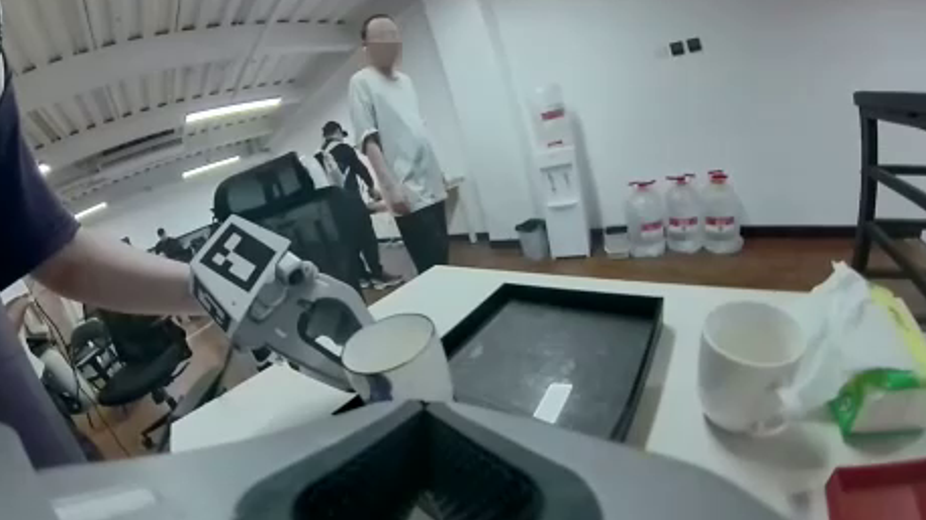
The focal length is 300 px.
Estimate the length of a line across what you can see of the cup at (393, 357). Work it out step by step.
Actual size ≈ 7.7 cm
Edge pixels: (342, 359), (445, 356)
Apparent size = √((445 - 342)² + (359 - 356)²) = 103 px
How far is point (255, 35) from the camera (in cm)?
260.4
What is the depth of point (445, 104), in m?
3.130
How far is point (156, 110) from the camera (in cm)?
319.2
